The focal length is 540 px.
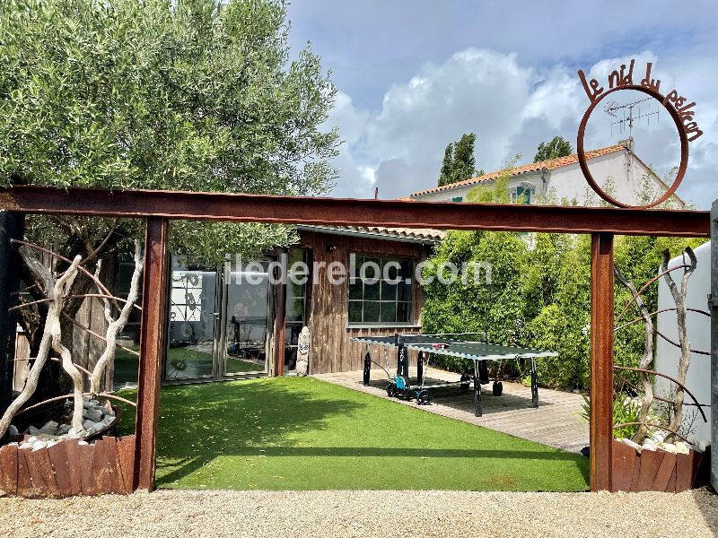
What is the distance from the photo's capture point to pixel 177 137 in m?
5.40

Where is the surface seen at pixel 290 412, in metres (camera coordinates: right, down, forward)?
(-1.02, 2.13, 8.09)

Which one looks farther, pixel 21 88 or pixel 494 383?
pixel 494 383

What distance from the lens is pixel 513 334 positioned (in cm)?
1127

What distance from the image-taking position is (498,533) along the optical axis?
3846 millimetres

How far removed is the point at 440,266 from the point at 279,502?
9020 millimetres

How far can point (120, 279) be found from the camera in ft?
30.7

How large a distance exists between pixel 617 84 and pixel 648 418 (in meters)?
3.60

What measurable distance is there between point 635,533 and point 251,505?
9.36ft

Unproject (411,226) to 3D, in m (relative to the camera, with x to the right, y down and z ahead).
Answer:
(0.47, -0.39, 4.92)

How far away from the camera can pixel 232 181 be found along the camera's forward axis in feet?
20.9

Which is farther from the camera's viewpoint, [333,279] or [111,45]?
[333,279]

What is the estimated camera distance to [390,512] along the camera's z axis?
13.6 feet

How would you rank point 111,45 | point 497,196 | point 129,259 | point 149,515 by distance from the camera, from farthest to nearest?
1. point 497,196
2. point 129,259
3. point 111,45
4. point 149,515

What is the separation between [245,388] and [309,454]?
13.7ft

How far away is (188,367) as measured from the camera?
1004 cm

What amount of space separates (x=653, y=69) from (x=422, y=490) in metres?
4.27

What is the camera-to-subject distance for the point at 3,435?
4.46 m

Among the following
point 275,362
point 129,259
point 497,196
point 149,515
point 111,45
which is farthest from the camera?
point 497,196

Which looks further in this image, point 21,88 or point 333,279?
point 333,279

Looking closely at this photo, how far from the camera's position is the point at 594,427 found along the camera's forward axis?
15.9 ft

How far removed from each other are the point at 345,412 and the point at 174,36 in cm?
545

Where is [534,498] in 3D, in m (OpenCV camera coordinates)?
(1.49, 1.95, 4.62)
